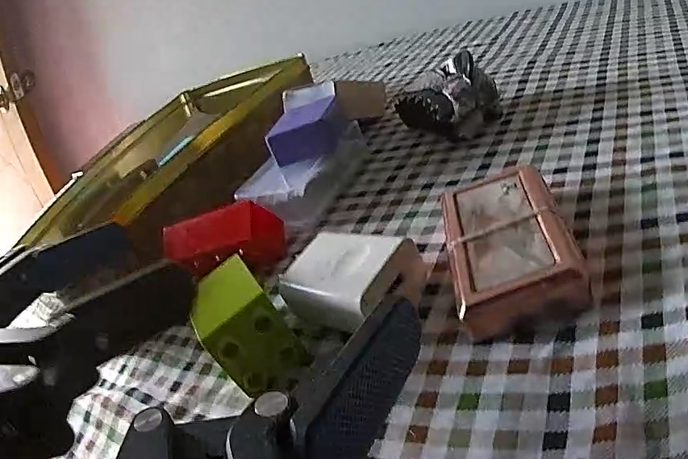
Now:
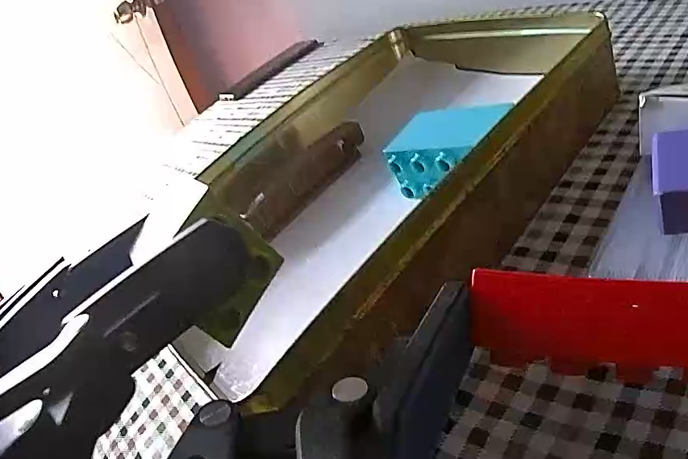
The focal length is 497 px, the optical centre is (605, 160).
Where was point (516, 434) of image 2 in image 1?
hidden
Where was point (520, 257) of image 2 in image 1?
hidden
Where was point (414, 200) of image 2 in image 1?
hidden
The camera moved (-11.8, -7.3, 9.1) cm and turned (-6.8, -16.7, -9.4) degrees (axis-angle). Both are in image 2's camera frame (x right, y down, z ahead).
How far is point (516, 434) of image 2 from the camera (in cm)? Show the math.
In image 1: hidden, so can't triangulate
Depth by eye: about 13.9 cm
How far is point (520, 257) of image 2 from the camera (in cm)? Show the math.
In image 1: hidden, so can't triangulate
Depth by eye: about 20.8 cm
